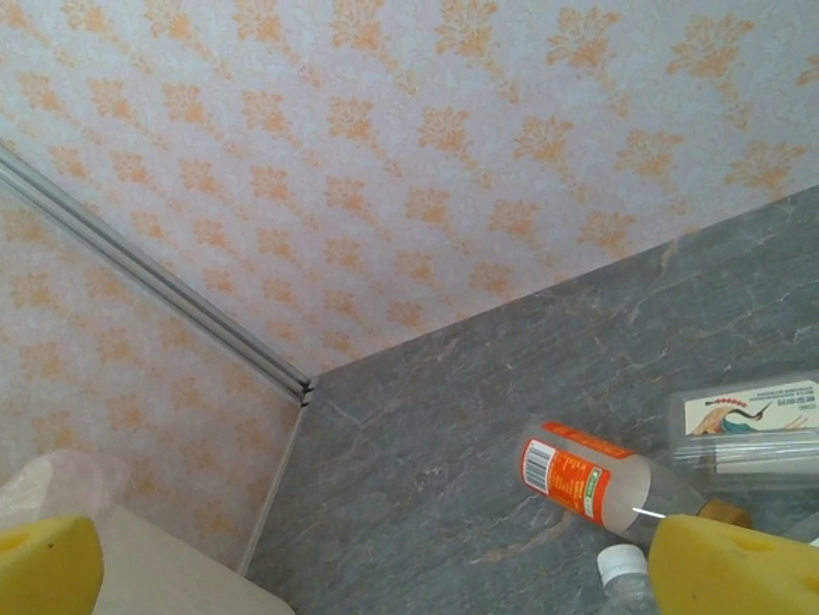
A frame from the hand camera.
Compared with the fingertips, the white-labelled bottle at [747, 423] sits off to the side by 22.7cm to the right.
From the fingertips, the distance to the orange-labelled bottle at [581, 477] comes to 33.8cm.
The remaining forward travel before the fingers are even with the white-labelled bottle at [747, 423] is 20.6cm.
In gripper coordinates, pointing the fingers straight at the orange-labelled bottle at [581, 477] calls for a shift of 14.7cm to the right and 19.0cm down.
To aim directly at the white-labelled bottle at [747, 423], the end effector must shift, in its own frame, down.
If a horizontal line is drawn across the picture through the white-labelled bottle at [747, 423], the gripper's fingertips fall below it.
